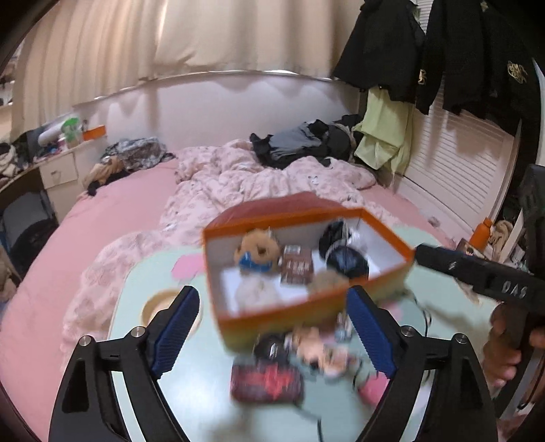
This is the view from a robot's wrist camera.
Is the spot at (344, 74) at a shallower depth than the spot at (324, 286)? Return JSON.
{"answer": false}
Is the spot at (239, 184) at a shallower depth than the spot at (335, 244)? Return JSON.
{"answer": false}
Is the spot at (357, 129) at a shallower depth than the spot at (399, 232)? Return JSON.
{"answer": false}
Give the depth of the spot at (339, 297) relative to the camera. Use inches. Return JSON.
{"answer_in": 7.2}
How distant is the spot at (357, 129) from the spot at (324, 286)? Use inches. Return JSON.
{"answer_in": 45.2}
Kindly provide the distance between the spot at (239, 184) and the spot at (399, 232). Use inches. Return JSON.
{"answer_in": 20.7}
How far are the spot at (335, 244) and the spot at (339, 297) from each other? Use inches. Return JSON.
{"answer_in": 3.9}
